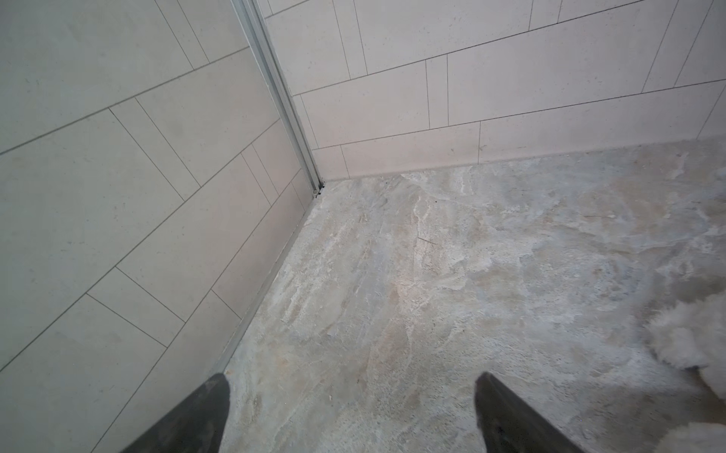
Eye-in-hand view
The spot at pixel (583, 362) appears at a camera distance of 250 mm.
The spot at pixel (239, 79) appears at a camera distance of 482 mm.
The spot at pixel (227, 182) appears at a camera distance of 460 mm.
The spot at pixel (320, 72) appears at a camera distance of 530 mm.
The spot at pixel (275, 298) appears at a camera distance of 425 mm.
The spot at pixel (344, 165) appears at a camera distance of 657 mm.
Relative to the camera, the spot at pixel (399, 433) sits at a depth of 252 mm.
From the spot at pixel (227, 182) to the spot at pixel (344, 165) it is 298 mm.
